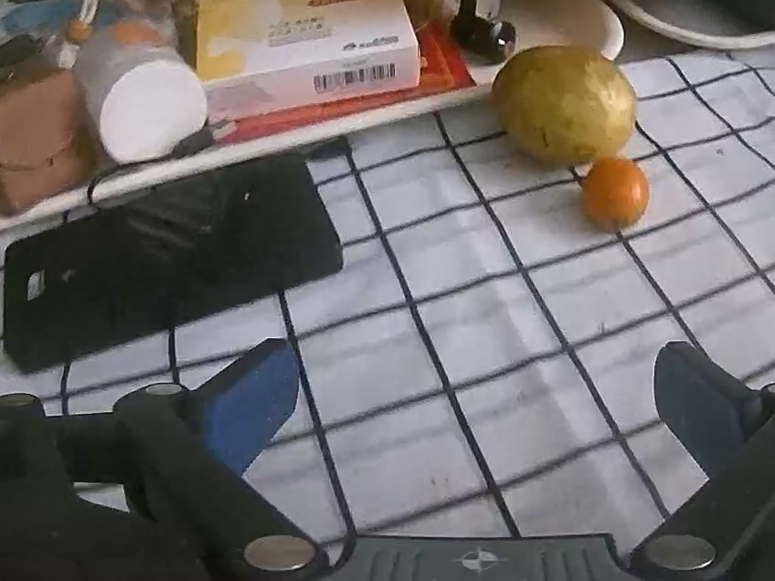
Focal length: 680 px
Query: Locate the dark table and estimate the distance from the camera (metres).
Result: Not in this picture.
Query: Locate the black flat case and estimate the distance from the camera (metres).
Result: (165, 258), 0.26 m
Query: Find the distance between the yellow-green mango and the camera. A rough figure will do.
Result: 0.28 m.
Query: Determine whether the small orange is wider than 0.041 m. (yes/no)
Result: No.
